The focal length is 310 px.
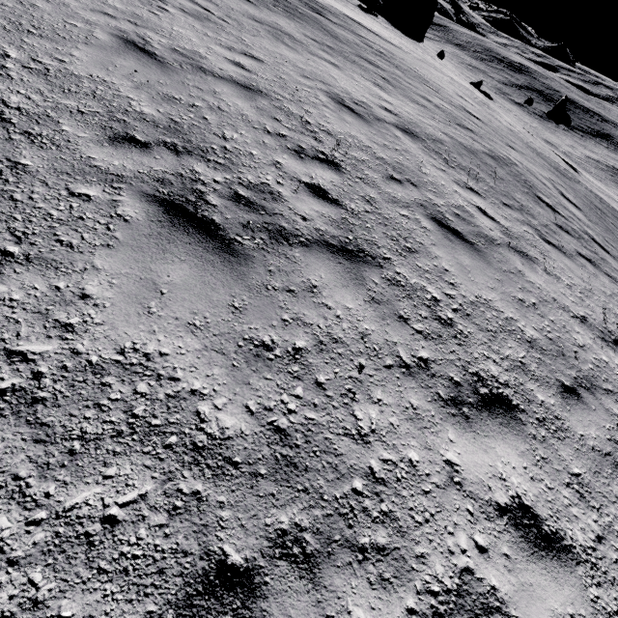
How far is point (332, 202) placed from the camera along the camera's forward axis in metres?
4.26

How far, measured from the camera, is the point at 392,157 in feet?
20.3

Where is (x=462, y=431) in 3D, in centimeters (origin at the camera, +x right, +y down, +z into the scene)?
(134, 107, 270)

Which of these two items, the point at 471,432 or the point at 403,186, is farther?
the point at 403,186

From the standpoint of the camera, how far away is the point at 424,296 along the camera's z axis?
3721 mm

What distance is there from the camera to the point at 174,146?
3.71 m

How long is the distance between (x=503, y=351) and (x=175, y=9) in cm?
998

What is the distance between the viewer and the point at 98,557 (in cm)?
148

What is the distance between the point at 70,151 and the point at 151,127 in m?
1.06

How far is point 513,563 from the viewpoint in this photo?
2.13 metres

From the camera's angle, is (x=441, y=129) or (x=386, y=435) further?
(x=441, y=129)

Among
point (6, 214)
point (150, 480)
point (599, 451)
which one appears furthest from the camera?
point (599, 451)

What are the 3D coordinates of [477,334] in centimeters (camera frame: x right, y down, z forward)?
(200, 30, 366)

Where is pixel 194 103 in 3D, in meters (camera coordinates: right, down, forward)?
(-1.67, -3.00, 4.52)

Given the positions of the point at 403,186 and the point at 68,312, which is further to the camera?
the point at 403,186

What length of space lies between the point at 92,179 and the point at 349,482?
345cm

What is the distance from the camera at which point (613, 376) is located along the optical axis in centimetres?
430

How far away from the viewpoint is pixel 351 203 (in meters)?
4.45

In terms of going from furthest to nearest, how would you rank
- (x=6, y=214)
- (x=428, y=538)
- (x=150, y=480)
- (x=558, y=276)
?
1. (x=558, y=276)
2. (x=6, y=214)
3. (x=428, y=538)
4. (x=150, y=480)

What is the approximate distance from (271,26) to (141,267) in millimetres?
11227

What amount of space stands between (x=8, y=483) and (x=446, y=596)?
2.51 m

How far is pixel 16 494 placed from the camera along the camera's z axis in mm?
1517

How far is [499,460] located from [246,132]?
5.03 meters
